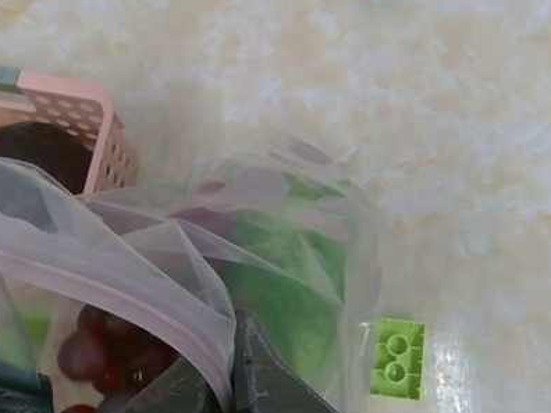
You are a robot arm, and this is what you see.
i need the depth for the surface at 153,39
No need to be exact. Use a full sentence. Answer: Seen from the camera, the surface at 153,39 lies at a depth of 452 millimeters.
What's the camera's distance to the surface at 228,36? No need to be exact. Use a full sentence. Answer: The surface at 228,36 appears at a camera distance of 448 millimeters.
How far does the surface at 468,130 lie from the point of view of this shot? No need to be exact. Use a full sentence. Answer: From the viewpoint of this photo, the surface at 468,130 is 416 millimeters away.
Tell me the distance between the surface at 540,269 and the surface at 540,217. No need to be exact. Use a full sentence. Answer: The vector from the surface at 540,269 to the surface at 540,217 has a length of 34 millimeters.
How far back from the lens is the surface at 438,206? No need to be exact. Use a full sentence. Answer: The surface at 438,206 sits 404 millimeters from the camera.
